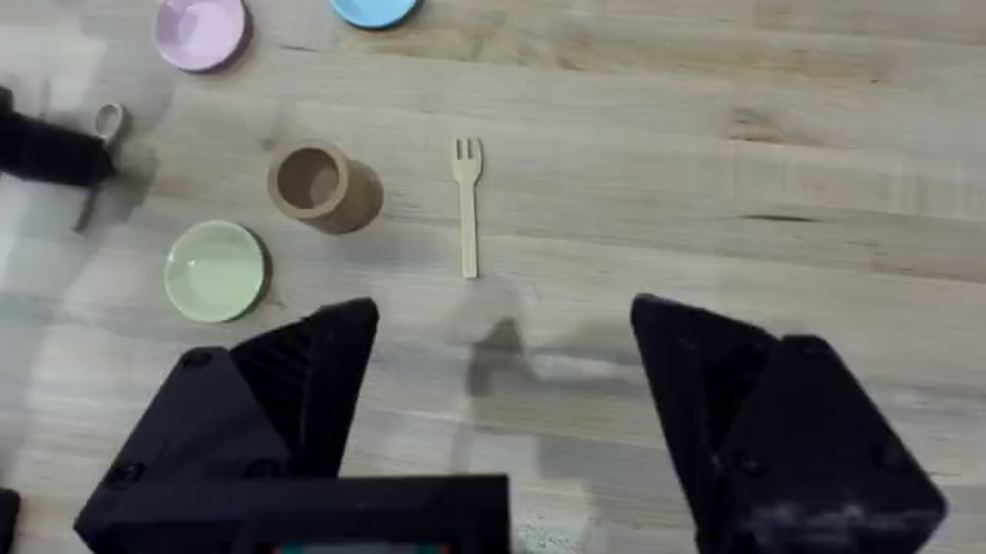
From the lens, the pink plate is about 46.6 centimetres away.
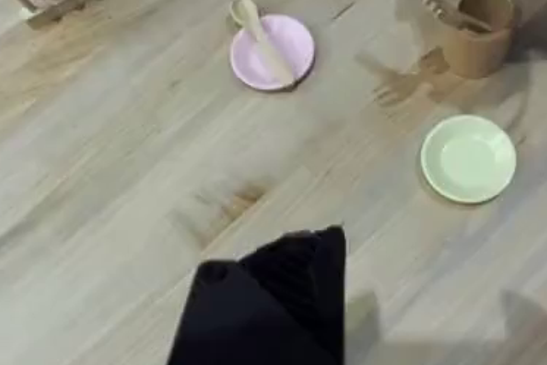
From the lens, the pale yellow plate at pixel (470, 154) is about 46.0 centimetres away.
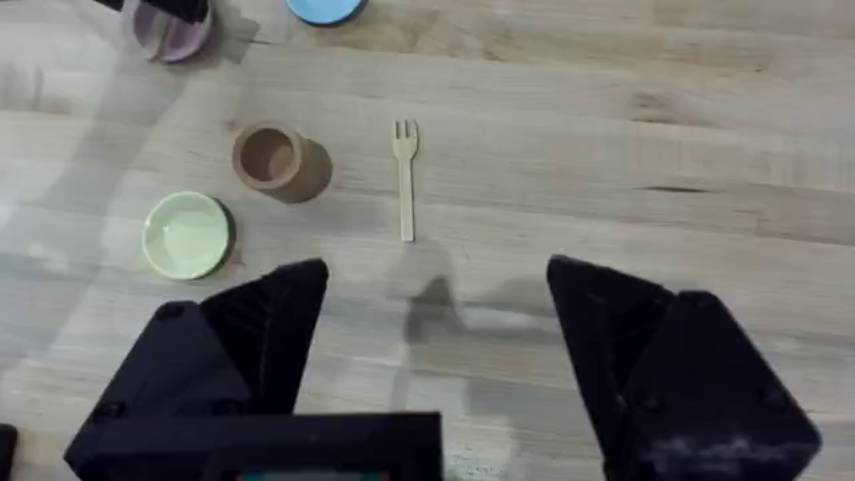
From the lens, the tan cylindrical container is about 42.7 centimetres away.
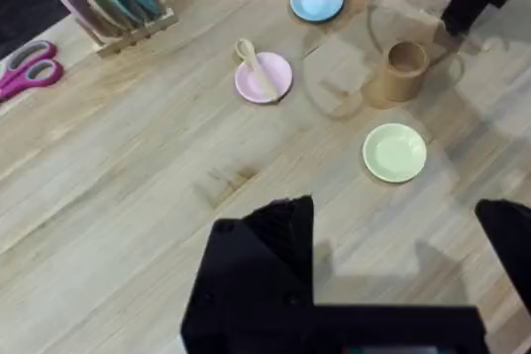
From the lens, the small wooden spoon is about 51.3 centimetres away.
